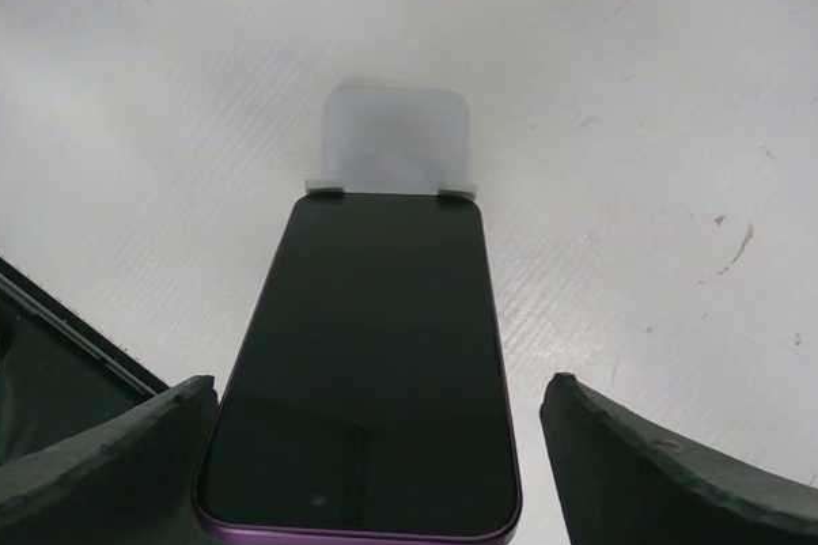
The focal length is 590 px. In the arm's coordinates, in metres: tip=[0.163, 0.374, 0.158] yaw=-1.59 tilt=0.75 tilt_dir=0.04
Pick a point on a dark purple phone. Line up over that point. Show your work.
Dark purple phone: at (359, 464)
Going straight down, the gripper lands at: (381, 386)
Gap right in the picture: about -0.003 m
Gap up in the picture: about -0.011 m
Picture right, in the arm's axes = (cos(yaw), sin(yaw)) = (cos(-1.59), sin(-1.59)) = (-0.019, -1.000)
Picture up, in the arm's axes = (-sin(yaw), cos(yaw)) = (1.000, -0.019)
Move = gap right * picture right + gap up * picture up = -0.003 * (-0.019, -1.000) + (-0.011) * (1.000, -0.019) = (-0.011, 0.003) m
Target = tip + move = (0.163, 0.374) + (-0.011, 0.003) = (0.152, 0.377) m
Distance to move = sqrt((-0.011)^2 + 0.003^2) = 0.011 m
Lined up already (within 0.02 m)? 0.011 < 0.02, so yes
